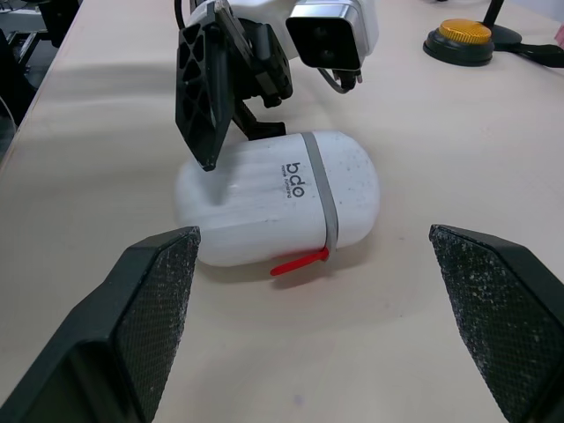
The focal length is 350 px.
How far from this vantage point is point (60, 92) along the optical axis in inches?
12.71

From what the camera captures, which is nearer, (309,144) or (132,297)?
(132,297)

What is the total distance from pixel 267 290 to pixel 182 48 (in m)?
0.132

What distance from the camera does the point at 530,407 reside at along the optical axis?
6.3 centimetres

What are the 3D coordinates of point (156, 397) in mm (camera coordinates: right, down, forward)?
(-27, 39, 72)

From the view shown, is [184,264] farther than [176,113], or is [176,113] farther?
[176,113]

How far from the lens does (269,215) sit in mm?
171

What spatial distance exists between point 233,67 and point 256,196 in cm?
7.2

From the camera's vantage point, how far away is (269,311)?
0.177 metres

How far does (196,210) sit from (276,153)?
5.1cm

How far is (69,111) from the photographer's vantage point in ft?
0.987

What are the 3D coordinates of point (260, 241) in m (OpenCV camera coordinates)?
(-0.012, 0.015, 0.172)

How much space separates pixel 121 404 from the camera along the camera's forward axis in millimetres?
64

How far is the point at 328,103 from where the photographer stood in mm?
321

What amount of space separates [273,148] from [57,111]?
0.232 meters

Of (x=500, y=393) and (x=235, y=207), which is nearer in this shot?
(x=500, y=393)

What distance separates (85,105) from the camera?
0.309m

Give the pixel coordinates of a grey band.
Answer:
(325, 198)
